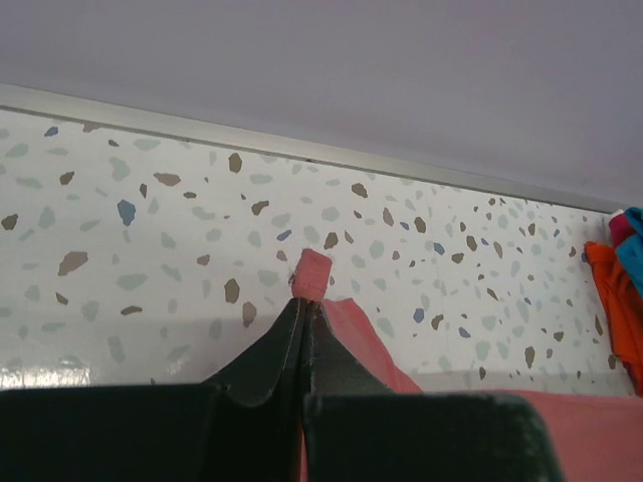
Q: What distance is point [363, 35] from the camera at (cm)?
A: Around 28.4 centimetres.
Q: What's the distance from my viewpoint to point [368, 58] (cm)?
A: Around 30.6 centimetres.
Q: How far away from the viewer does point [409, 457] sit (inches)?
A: Around 1.2 inches.
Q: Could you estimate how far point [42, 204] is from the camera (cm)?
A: Around 28.5 centimetres.
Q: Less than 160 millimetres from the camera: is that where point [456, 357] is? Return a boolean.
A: False
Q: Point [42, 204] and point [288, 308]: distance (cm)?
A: Around 25.3 centimetres.
